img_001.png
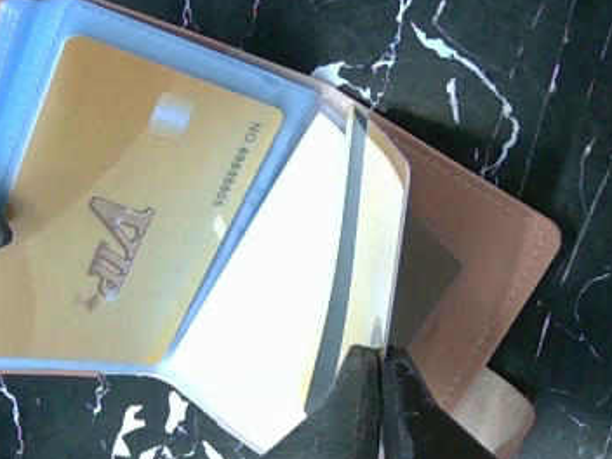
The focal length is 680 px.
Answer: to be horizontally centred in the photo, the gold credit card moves right.
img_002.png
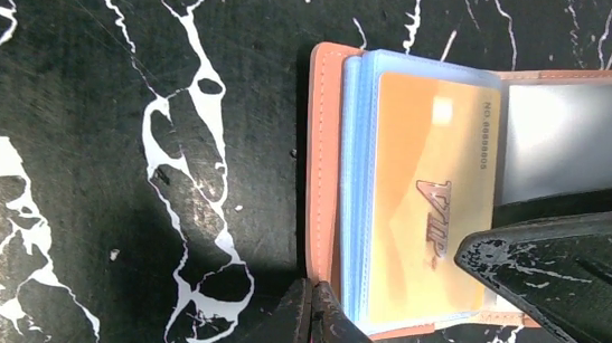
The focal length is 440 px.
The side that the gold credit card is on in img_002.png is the right.
